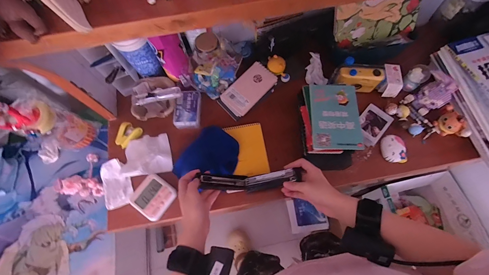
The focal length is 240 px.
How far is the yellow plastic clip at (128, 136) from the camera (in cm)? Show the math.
Endpoints: (132, 125), (122, 148)
Actual size ≈ 6.1 cm
Size in pixels = √((132 - 122)² + (148 - 125)²) = 25 px
Distance = focal length × actual size / size in pixels = 240 × 6.1 / 25 = 58.6 cm
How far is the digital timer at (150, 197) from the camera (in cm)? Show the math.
Endpoints: (166, 182), (141, 213)
Actual size ≈ 8.9 cm
Size in pixels = √((166 - 141)² + (213 - 182)²) = 40 px
Distance = focal length × actual size / size in pixels = 240 × 8.9 / 40 = 53.4 cm
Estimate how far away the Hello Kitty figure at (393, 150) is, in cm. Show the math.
Endpoints: (393, 134), (393, 163)
Actual size ≈ 6.4 cm
Size in pixels = 163 - 134 = 29 px
Distance = focal length × actual size / size in pixels = 240 × 6.4 / 29 = 53.0 cm
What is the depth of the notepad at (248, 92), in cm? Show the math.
Endpoints: (229, 109), (268, 70)
Actual size ≈ 13.8 cm
Size in pixels = √((268 - 229)² + (109 - 70)²) = 55 px
Distance = focal length × actual size / size in pixels = 240 × 13.8 / 55 = 60.2 cm
